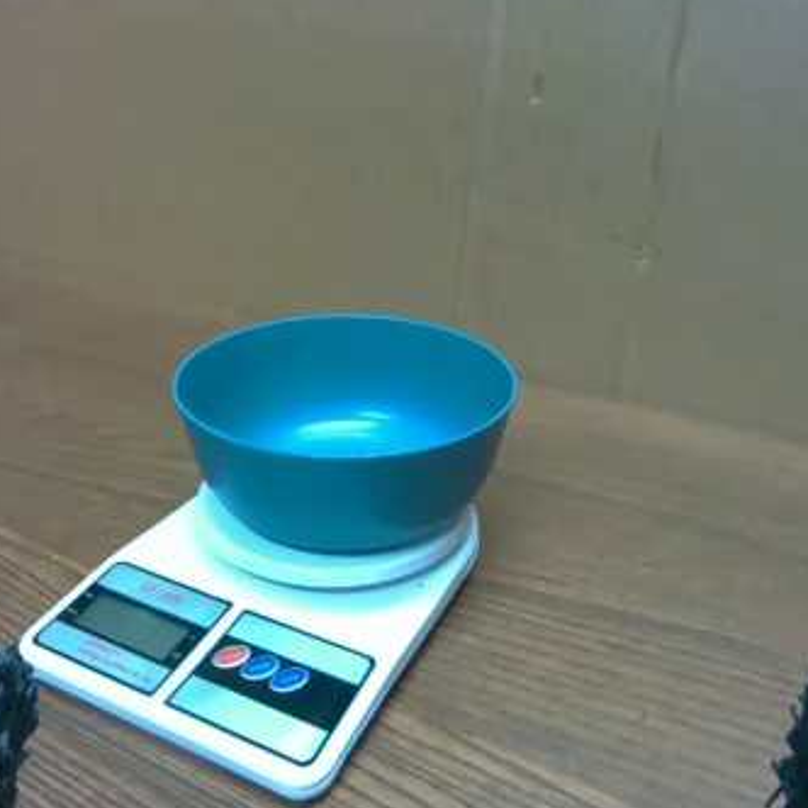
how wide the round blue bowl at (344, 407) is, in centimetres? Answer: 13.7
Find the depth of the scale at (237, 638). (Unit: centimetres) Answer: 33.8
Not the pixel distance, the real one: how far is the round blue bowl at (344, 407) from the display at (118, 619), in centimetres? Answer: 17.7
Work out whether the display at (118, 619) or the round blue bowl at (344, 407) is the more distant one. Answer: round blue bowl
